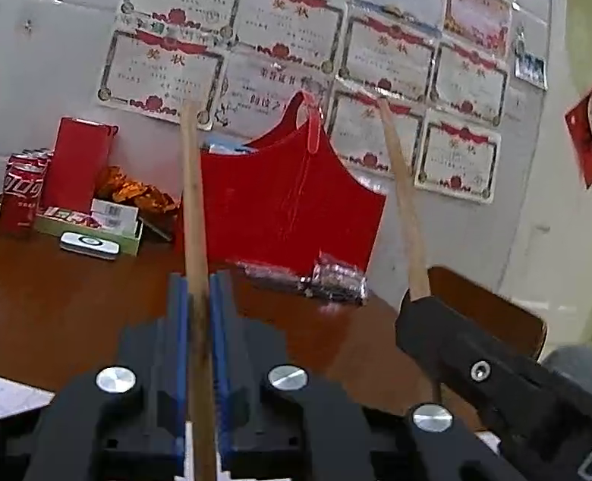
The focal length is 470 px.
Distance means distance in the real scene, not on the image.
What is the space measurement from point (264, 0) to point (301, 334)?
0.781 metres

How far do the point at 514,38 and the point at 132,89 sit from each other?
43.84 inches

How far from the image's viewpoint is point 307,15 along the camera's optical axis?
104.0 centimetres

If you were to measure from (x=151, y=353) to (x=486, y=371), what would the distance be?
3.21 inches

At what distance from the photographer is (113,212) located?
876 mm

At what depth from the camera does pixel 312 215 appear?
93.5 centimetres

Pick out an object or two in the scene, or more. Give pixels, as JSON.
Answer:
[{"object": "chopstick", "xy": [193, 194]}]

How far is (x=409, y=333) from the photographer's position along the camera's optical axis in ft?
0.458

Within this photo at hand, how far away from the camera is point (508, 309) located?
839mm

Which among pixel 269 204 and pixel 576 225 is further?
pixel 576 225

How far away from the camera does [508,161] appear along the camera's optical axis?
1.293 metres

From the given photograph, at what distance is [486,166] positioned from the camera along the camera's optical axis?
1.272 meters

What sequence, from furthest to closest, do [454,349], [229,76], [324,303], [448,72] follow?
[448,72], [229,76], [324,303], [454,349]

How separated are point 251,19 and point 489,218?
874mm

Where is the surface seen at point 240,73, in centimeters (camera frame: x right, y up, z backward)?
(-12.2, 38.5, -102.9)

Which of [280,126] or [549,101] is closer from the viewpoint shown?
[280,126]

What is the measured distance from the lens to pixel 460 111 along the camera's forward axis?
1.210 meters

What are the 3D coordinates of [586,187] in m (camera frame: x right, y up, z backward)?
(1.155, 0.153, -1.572)
